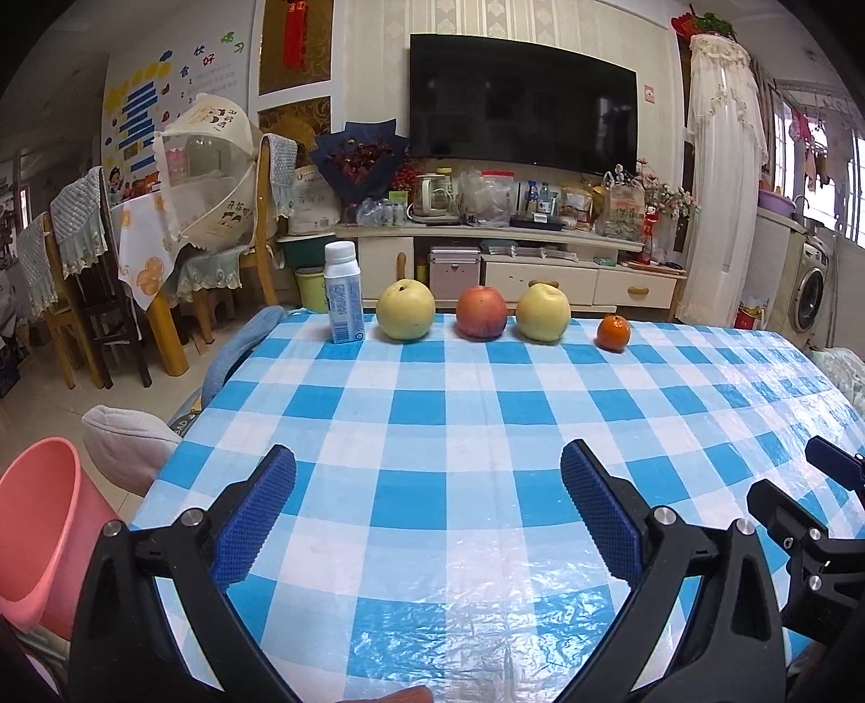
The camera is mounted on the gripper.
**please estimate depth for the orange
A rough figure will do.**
about 16 in

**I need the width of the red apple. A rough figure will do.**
about 3 in

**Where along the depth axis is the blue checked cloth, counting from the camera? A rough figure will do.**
about 8 in

